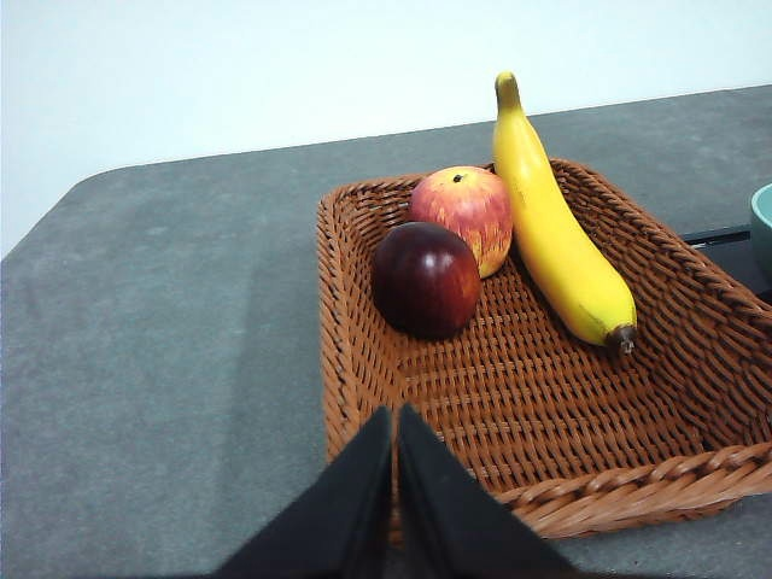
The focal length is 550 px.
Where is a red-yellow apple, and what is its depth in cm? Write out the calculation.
Pixel: (465, 199)
Opposite edges: (427, 176), (509, 243)
Apparent size = √((509 - 427)² + (243 - 176)²) = 106 px
True size ≈ 6.9 cm
Depth = focal length · true size / apparent size = 550 · 6.9 / 106 = 35.8 cm
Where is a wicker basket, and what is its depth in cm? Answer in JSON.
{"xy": [591, 439], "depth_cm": 25.4}
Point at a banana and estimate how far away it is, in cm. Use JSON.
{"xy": [577, 280], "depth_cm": 30.0}
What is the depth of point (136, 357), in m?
0.347
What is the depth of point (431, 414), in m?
0.276
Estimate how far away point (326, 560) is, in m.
0.069
